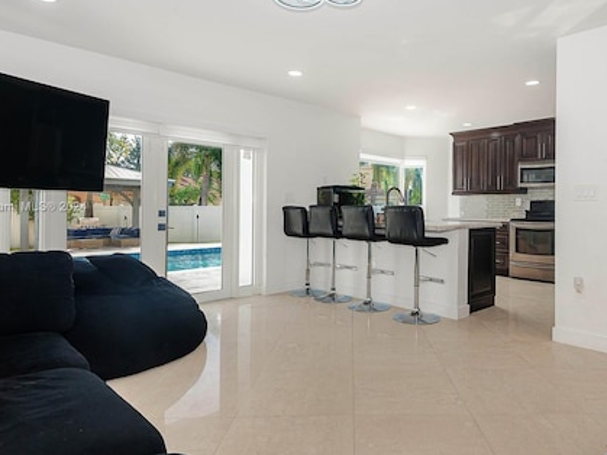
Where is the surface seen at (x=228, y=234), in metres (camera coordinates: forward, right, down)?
(5.41, -0.88, 0.07)

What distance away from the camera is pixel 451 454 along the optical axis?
6.31 feet

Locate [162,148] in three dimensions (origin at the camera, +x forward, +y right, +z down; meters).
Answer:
(4.76, -1.46, -0.85)

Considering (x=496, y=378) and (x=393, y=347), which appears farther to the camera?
(x=393, y=347)

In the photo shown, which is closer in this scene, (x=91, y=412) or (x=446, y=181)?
(x=91, y=412)

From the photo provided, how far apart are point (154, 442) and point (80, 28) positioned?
339 cm

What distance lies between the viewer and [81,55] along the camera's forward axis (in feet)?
13.6

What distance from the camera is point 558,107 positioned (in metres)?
3.28

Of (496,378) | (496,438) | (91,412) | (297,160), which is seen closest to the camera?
(91,412)

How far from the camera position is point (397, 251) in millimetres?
4810

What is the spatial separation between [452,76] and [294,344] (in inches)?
123

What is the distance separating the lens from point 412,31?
10.5ft

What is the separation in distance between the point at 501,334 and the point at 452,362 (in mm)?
940

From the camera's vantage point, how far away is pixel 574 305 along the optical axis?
3.25 m

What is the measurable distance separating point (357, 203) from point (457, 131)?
2774 millimetres

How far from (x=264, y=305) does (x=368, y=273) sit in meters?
1.24

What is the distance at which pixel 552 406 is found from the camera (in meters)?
2.30

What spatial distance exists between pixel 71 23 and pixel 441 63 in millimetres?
3135

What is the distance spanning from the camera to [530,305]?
4.67 m

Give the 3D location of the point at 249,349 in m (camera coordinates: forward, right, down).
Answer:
(3.49, -0.39, 0.95)

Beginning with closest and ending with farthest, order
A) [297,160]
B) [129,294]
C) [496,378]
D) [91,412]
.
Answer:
[91,412]
[496,378]
[129,294]
[297,160]

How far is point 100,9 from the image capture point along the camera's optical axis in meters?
3.25

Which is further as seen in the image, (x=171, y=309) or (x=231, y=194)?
(x=231, y=194)
